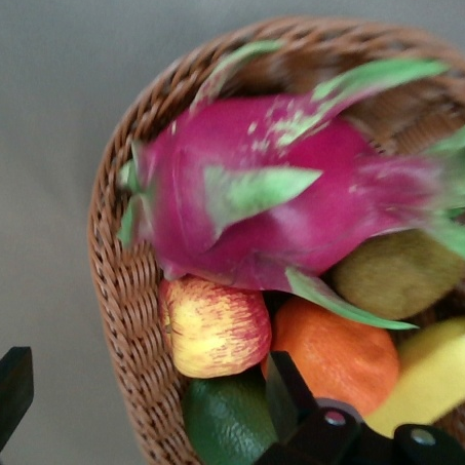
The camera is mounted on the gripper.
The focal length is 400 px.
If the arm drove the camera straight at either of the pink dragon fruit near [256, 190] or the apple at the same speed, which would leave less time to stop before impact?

the pink dragon fruit

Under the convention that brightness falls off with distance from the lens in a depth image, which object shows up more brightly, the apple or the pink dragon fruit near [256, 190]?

the pink dragon fruit

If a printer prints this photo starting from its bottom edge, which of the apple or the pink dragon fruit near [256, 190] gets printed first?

the apple

